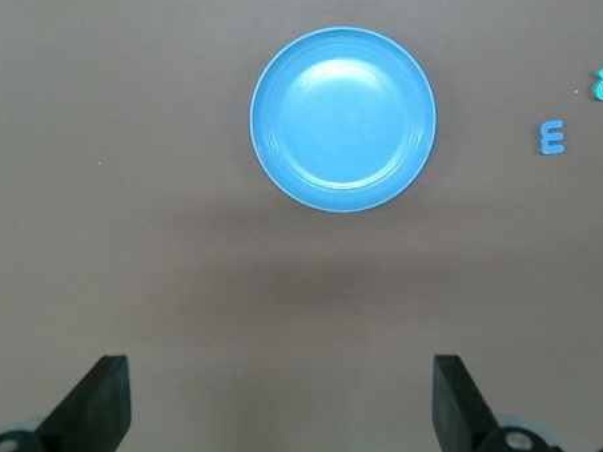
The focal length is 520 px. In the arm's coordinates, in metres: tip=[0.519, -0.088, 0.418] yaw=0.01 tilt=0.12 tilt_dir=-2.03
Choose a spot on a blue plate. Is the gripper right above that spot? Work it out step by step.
Blue plate: pixel (342, 113)
Going straight down, the gripper lands at: (326, 154)
Gap right in the image ≈ 0.018 m
Gap up in the image ≈ 0.044 m
Image right, in the arm's axes = (cos(yaw), sin(yaw)) = (cos(0.01), sin(0.01)) = (1.000, 0.010)
Image up, in the arm's axes = (-sin(yaw), cos(yaw)) = (-0.010, 1.000)
Move = gap right × image right + gap up × image up = 0.018 × (1.000, 0.010) + 0.044 × (-0.010, 1.000) = (0.018, 0.044) m
Target = tip + move = (0.519, -0.088) + (0.018, 0.044) = (0.537, -0.044) m
Length of the move = √(0.018² + 0.044²) = 0.048 m
Lined up (within 0.02 m)? 0.048 ≥ 0.02, so no
